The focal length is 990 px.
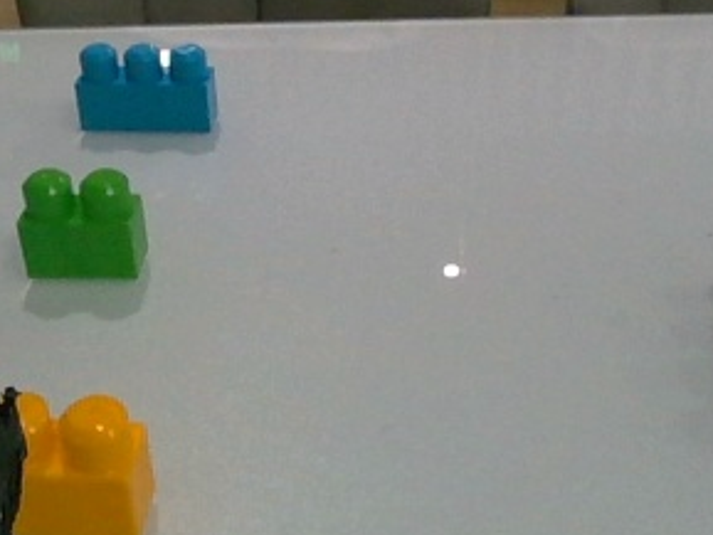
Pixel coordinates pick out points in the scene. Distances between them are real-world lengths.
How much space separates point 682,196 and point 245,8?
0.569 meters

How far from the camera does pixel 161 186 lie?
0.638 meters

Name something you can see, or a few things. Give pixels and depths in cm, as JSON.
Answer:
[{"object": "yellow block", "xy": [85, 469], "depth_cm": 38.1}]

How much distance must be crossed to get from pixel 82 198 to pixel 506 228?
249mm

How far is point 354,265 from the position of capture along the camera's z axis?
56.6 centimetres

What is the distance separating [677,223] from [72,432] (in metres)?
0.386

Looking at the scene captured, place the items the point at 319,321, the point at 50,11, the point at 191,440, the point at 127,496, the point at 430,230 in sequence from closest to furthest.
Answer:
the point at 127,496, the point at 191,440, the point at 319,321, the point at 430,230, the point at 50,11

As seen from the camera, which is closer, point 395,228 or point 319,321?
point 319,321

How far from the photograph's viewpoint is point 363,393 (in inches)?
18.85

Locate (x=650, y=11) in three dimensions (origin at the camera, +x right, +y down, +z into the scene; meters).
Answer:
(0.299, -0.262, 0.997)

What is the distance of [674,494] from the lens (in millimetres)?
427

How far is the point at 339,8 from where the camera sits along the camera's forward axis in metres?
1.031

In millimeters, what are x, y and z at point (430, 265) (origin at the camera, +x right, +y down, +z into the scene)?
(42, -2, 567)

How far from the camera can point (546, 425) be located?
1.515 feet

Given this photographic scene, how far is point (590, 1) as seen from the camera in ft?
3.094

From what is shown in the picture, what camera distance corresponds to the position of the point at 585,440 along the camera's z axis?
1.486ft

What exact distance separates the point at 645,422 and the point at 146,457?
0.730 feet

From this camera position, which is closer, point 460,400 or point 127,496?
point 127,496
